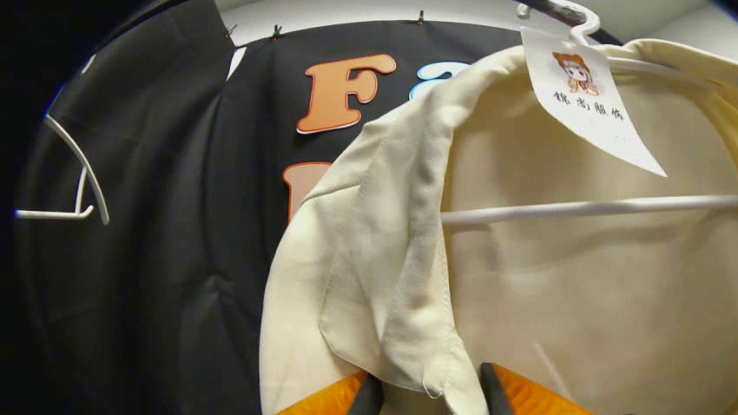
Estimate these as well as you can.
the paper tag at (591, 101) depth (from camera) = 8 cm
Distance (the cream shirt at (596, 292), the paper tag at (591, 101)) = 10 cm
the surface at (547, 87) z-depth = 8 cm
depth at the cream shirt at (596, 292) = 10 cm
